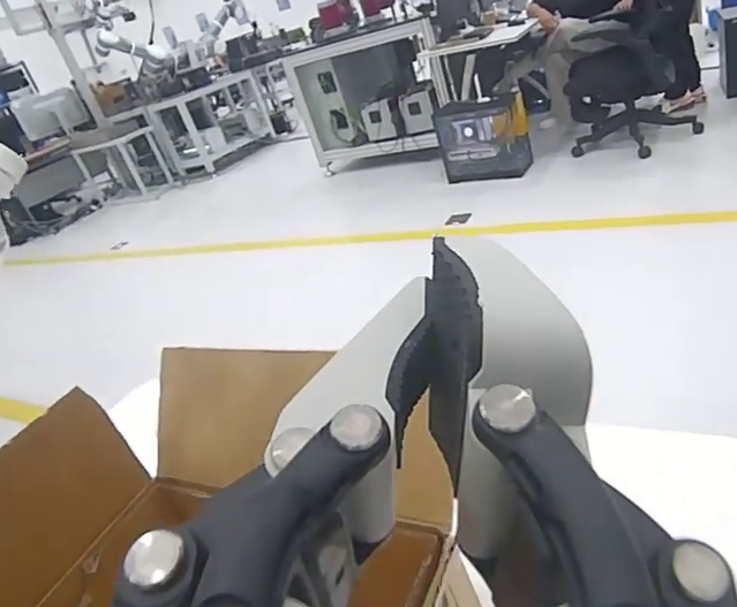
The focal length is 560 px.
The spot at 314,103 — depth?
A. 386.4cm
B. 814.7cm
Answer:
A
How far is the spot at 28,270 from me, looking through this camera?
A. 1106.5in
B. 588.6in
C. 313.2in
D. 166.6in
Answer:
D
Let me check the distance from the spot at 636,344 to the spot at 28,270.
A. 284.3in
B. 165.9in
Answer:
B
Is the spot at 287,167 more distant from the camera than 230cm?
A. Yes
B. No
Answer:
A
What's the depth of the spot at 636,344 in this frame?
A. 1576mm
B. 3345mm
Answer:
A
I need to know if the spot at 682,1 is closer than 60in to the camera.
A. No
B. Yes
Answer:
A
